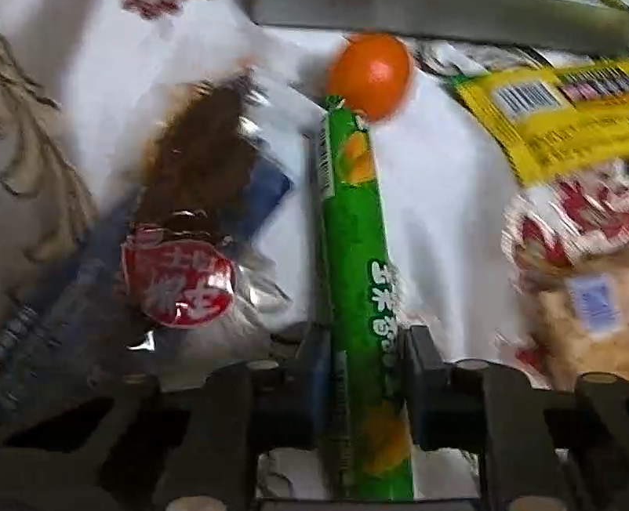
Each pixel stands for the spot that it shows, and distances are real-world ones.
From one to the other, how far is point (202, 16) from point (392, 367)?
0.521ft

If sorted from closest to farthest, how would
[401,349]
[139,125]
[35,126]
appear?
[401,349] < [35,126] < [139,125]

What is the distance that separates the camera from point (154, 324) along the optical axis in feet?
0.46

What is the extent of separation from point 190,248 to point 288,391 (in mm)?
56

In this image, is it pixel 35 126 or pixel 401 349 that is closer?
pixel 401 349

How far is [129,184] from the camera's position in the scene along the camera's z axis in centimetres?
17.1

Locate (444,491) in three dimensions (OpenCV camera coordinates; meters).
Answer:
(0.036, 0.068, 0.155)

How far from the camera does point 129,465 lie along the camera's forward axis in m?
0.08

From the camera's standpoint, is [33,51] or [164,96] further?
[164,96]

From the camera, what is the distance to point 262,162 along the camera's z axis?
0.553 ft

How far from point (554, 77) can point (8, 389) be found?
0.732 ft

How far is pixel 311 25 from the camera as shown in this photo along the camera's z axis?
22.3 cm

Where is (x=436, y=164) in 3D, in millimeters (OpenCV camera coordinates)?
(42, -31, 195)

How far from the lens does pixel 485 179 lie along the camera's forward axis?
0.20 metres

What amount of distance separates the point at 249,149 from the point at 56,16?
0.09 metres

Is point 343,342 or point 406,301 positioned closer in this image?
point 343,342

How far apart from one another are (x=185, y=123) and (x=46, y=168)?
0.145 ft

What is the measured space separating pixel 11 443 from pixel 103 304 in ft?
0.21

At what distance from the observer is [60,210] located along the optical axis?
15.5 cm

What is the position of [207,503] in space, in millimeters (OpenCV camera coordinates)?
(-13, 30, 65)

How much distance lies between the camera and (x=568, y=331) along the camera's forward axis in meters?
0.17

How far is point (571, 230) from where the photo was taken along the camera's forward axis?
0.20 m

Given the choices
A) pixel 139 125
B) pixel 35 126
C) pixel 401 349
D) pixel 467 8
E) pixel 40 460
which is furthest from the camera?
pixel 467 8
